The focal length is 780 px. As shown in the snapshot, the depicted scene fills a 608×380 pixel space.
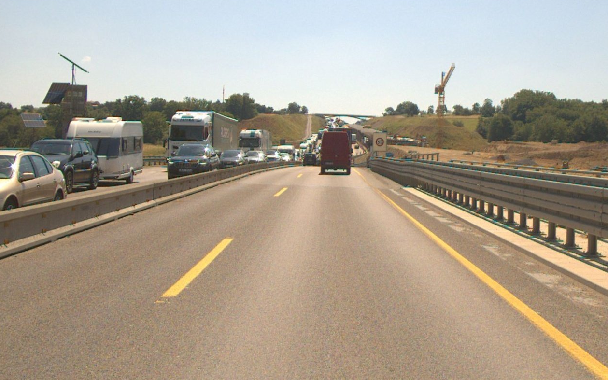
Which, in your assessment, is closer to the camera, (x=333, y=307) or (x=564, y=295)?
(x=333, y=307)

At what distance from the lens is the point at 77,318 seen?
282 inches

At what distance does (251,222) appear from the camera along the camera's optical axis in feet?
54.2

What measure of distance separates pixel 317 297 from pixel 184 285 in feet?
5.35

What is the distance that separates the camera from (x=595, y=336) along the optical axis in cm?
661

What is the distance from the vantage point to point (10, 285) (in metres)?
8.96

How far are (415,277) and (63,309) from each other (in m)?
4.11

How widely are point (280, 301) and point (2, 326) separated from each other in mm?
2649

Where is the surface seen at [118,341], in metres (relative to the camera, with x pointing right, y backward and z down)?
(-1.50, -6.46, 1.16)

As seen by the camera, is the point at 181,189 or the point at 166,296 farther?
the point at 181,189

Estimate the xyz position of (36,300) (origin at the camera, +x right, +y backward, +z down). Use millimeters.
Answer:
(-2698, -8099, 1057)

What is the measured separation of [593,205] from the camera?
10.6 metres

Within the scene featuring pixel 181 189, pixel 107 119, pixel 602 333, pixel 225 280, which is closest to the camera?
pixel 602 333

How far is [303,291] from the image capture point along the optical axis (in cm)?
864

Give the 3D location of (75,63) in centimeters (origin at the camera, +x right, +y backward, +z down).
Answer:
(-1321, -4552, -697)

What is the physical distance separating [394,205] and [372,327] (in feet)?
49.4

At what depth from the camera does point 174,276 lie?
9.58 metres

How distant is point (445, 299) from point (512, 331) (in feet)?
5.03

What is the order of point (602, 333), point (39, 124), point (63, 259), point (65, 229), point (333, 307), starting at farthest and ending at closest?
1. point (39, 124)
2. point (65, 229)
3. point (63, 259)
4. point (333, 307)
5. point (602, 333)

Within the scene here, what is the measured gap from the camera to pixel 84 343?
6.33 metres

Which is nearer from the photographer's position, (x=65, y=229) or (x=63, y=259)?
(x=63, y=259)

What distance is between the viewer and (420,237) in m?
14.0

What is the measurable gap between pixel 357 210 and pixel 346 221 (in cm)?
338
